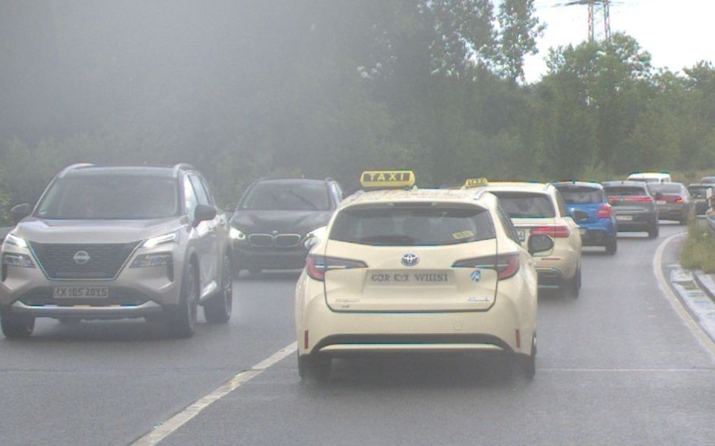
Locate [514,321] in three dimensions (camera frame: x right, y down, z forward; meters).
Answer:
(1.10, 0.69, 18.52)

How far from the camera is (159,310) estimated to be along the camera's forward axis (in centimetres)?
2585

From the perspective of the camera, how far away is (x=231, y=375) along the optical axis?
20428 millimetres

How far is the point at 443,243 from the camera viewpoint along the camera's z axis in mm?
18588

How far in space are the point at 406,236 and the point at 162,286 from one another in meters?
6.48

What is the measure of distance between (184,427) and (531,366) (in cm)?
381

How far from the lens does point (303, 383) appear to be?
1945cm

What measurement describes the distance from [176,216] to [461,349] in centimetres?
866

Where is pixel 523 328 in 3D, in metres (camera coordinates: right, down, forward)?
(1.16, 0.73, 18.54)

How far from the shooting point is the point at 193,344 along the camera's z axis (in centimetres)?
2441

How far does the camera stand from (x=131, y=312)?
1015 inches

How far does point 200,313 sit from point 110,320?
3.08ft

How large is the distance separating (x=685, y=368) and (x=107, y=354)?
5290 millimetres

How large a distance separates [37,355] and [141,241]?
2.90 m

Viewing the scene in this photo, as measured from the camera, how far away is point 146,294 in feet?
84.3

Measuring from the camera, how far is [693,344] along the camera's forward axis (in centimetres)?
2428

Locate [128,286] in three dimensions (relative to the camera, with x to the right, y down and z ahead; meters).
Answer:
(-2.22, 0.61, 25.79)

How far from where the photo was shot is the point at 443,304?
60.8ft
